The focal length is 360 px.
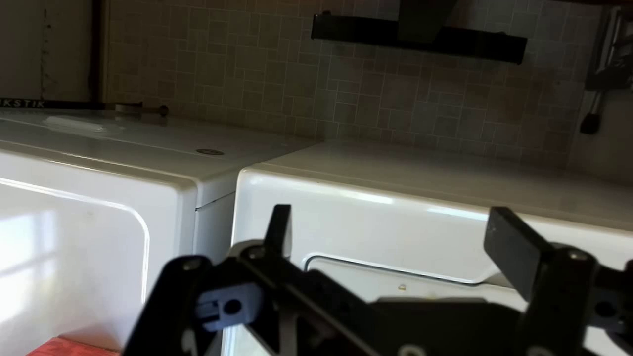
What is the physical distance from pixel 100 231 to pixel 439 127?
1.081 m

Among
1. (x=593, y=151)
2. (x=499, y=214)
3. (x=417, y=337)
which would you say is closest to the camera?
(x=417, y=337)

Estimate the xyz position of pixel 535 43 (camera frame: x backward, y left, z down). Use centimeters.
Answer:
(-116.0, -69.0, -43.6)

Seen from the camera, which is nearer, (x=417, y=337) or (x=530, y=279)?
(x=417, y=337)

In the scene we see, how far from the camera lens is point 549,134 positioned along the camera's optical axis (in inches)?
46.53

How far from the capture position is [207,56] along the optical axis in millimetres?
1364

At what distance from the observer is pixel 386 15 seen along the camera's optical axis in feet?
3.969

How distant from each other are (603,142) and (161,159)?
1.151m

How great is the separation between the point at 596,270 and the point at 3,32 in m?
1.530

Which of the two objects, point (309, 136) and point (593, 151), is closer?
point (593, 151)

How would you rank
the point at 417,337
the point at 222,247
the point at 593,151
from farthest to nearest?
the point at 593,151
the point at 222,247
the point at 417,337

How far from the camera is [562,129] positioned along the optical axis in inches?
46.19

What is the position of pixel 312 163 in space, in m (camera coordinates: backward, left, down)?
(-0.486, 0.009, -0.022)

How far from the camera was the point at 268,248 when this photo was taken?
0.120 m

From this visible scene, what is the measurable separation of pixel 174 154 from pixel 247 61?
2.778ft

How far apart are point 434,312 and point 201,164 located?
49.4 centimetres

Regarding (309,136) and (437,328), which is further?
(309,136)

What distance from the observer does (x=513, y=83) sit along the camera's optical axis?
46.67 inches

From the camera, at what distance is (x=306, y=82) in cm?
130.8

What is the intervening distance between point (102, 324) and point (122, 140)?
331mm

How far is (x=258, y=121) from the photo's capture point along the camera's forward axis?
4.461ft

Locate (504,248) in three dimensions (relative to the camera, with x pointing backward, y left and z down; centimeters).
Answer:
(-14.5, -7.4, 2.8)

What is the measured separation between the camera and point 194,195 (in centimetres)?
43.8
